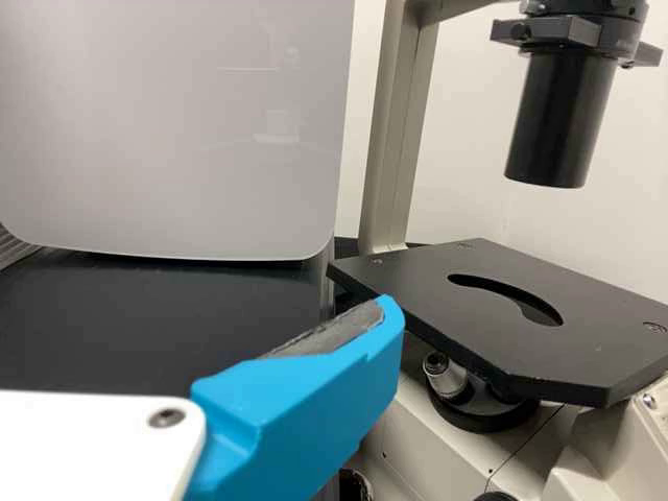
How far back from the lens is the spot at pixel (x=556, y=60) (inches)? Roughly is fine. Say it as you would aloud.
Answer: Ten inches
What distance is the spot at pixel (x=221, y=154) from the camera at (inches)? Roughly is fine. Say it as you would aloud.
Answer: Fifteen inches
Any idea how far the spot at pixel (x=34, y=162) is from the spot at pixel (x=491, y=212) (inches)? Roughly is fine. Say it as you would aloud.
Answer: Thirty-three inches
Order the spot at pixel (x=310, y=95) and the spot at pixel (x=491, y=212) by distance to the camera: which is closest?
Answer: The spot at pixel (x=310, y=95)
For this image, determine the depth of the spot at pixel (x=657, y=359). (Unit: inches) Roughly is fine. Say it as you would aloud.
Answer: Ten inches
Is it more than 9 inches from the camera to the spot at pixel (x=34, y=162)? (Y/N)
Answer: Y
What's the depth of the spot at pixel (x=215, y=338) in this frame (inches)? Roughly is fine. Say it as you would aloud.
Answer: Thirteen inches
